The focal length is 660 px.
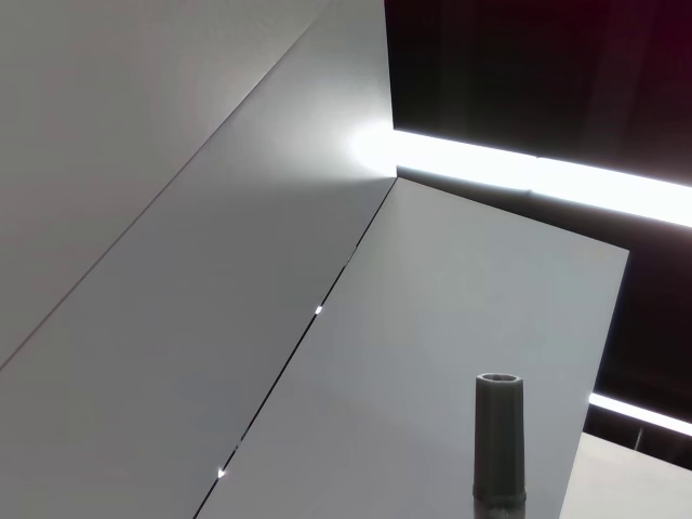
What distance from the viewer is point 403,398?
0.938m

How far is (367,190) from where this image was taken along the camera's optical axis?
3.647ft

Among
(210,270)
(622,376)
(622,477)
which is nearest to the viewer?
(210,270)

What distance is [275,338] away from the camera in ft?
3.018

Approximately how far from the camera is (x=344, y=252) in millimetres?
1086

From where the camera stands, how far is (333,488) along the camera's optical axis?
849 mm

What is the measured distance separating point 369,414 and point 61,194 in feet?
1.830

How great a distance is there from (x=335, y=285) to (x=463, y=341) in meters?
0.225

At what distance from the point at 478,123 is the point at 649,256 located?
1.096m

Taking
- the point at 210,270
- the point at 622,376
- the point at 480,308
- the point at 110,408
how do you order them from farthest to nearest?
the point at 622,376 → the point at 480,308 → the point at 210,270 → the point at 110,408

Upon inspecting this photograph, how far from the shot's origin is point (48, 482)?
1.855 feet

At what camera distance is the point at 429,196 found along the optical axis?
1237 mm

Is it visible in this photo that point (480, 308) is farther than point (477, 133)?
No

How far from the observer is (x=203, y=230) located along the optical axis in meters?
0.686

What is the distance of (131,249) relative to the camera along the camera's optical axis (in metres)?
0.589

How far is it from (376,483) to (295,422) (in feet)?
0.462

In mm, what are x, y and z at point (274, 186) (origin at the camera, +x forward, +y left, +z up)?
(804, 79, 92)

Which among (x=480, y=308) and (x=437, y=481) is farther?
(x=480, y=308)

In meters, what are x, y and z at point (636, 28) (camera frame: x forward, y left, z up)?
(2.618, -1.171, 0.920)

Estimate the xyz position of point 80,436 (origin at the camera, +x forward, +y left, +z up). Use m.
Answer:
(0.590, 0.229, -0.155)

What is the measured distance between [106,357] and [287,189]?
33.1 cm

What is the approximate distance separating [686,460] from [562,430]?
11.348ft

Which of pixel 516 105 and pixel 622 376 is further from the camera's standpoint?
pixel 622 376
